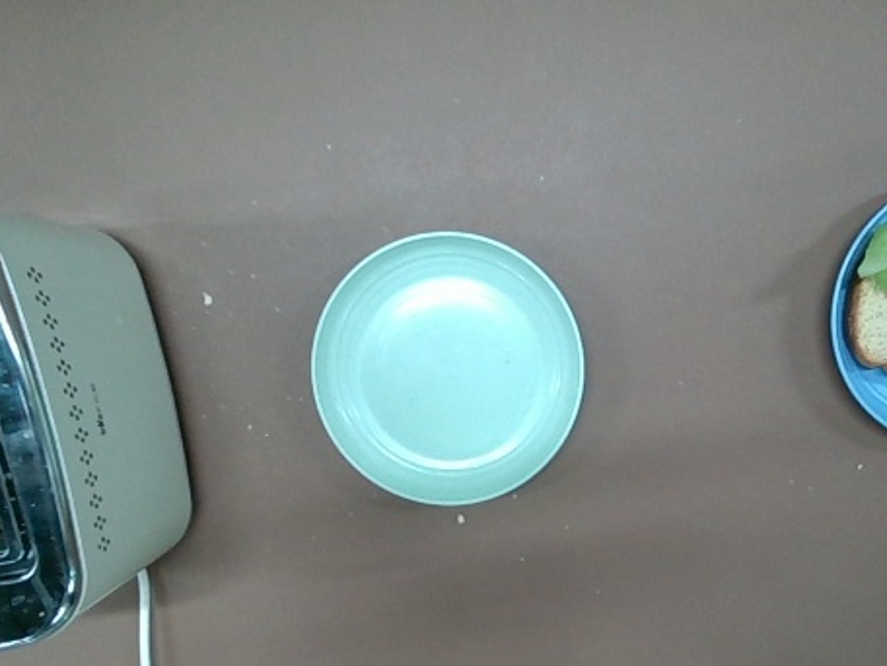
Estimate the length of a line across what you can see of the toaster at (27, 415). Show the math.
Physical size ≈ 24.4 cm
Opposite edges: (27, 219), (27, 643)
Apparent size = 643 - 219 = 424 px
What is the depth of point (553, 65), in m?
0.531
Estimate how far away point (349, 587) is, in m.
0.600
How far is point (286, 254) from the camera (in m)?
0.555
